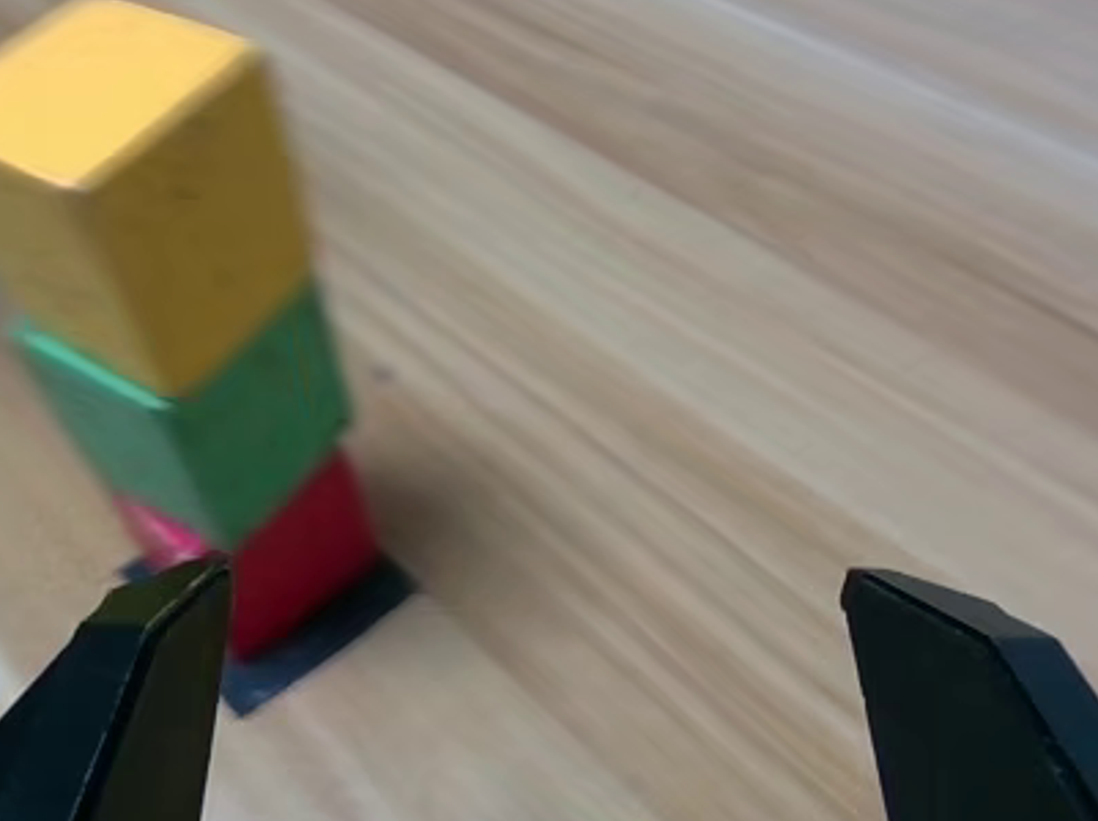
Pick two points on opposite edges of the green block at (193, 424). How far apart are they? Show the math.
Physical span ≈ 5.2 cm
Opposite edges: (76, 437), (348, 407)
Span in the image = √((348 - 76)² + (437 - 407)²) = 274 px
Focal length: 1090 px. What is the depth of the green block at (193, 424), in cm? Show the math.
Depth = focal length · physical span / span in the image = 1090 · 5.2 / 274 = 20.7 cm
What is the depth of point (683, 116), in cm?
33.7
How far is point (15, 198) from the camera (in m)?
0.153
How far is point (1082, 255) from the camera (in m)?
0.275
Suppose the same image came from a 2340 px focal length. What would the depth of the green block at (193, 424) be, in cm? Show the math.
Depth = focal length · physical span / span in the image = 2340 · 5.2 / 274 = 44.4 cm
